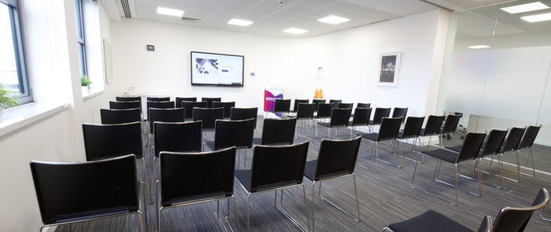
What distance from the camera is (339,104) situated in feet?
20.0

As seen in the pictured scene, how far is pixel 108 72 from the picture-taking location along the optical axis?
6070mm

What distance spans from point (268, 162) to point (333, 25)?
6350 millimetres

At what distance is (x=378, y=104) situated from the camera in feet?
22.7

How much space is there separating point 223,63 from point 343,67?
4113 millimetres

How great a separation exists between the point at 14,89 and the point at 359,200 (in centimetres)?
389

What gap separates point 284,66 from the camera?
9852 mm

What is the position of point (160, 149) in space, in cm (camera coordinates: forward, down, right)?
(276, 38, -127)

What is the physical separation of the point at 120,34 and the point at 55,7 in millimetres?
5227

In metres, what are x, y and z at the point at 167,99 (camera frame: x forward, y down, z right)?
(5.62, -0.37, -2.46)

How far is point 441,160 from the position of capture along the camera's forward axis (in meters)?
3.35

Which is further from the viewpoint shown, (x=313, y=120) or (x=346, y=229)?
(x=313, y=120)

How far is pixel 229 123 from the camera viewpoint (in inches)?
120

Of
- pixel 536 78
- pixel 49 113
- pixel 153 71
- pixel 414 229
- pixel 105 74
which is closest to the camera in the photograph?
pixel 414 229

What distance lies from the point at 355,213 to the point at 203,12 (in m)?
5.86

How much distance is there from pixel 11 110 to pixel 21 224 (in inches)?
41.9

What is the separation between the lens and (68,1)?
2881mm

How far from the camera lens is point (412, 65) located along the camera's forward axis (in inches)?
236

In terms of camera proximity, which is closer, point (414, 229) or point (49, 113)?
point (414, 229)

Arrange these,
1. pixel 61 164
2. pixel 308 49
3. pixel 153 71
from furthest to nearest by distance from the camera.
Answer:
pixel 308 49 → pixel 153 71 → pixel 61 164

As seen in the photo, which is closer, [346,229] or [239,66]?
[346,229]

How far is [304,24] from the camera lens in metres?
7.30

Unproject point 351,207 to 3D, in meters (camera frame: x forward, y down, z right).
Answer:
(2.86, 1.06, 0.88)
